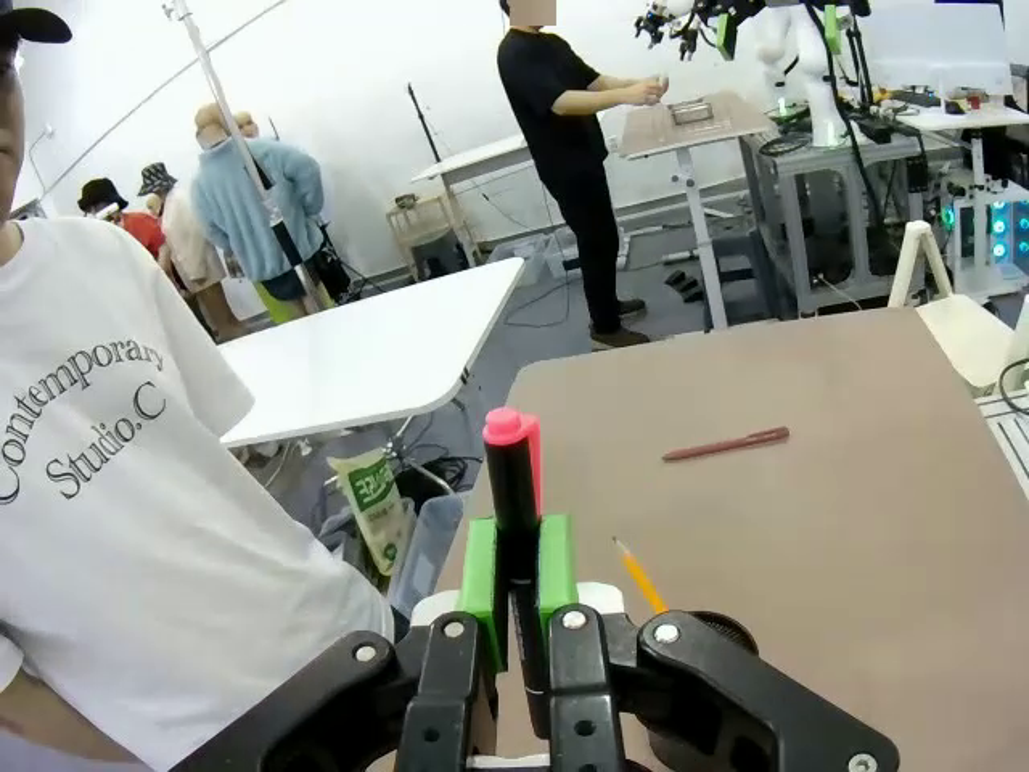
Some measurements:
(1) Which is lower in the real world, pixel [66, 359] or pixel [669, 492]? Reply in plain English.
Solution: Pixel [669, 492] is lower.
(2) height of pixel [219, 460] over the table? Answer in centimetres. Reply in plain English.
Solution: It's 21 centimetres up.
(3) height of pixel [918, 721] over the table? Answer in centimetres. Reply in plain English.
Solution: Its height is 0 centimetres.
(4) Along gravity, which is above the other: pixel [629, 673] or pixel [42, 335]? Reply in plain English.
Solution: Pixel [42, 335] is higher.
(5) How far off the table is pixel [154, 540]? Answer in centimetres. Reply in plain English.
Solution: It's 21 centimetres up.
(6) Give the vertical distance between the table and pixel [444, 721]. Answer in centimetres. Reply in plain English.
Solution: It's 35 centimetres up.
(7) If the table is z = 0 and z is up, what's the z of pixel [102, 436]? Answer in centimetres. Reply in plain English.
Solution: It's 30 centimetres up.
